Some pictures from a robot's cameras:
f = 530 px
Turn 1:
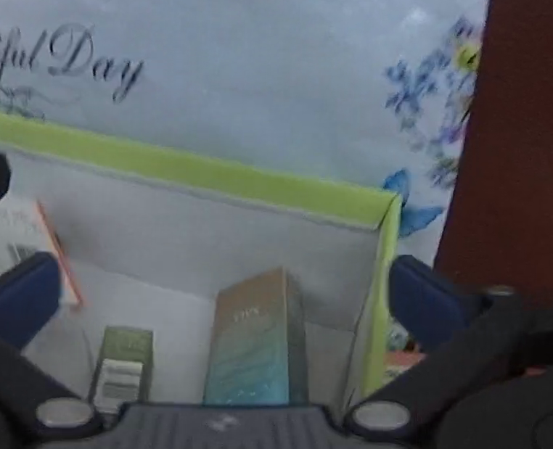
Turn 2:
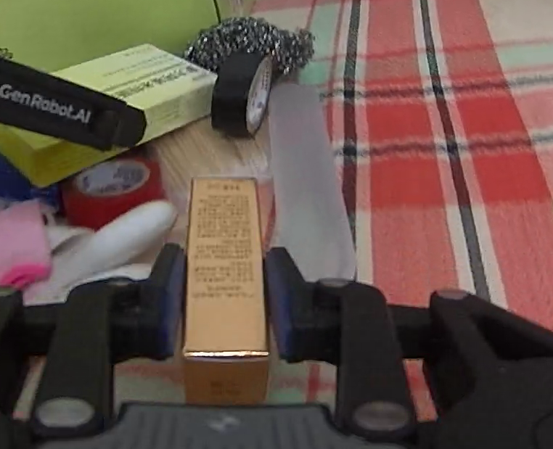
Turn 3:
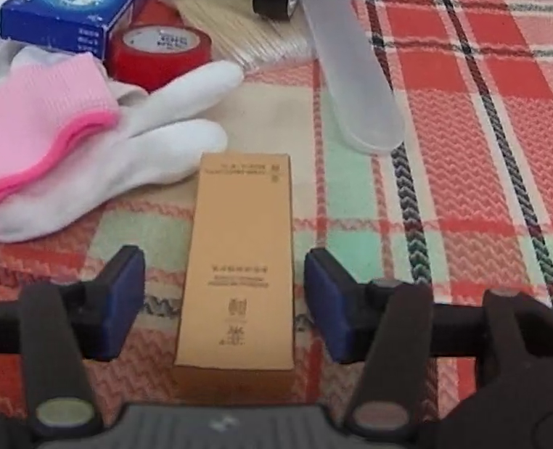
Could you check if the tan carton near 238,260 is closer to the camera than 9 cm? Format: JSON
{"value": false}
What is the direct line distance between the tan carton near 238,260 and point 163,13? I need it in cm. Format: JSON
{"value_cm": 19.2}
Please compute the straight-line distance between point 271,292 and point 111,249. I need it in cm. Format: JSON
{"value_cm": 6.6}
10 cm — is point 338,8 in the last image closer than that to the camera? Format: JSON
{"value": false}
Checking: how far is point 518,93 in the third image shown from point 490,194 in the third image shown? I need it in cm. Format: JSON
{"value_cm": 7.8}
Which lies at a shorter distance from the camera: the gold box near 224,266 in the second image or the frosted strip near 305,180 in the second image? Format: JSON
{"value": "gold box"}
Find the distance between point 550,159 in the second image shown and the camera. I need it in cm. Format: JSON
{"value_cm": 23.3}
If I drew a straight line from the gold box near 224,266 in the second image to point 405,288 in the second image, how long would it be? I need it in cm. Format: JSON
{"value_cm": 9.0}
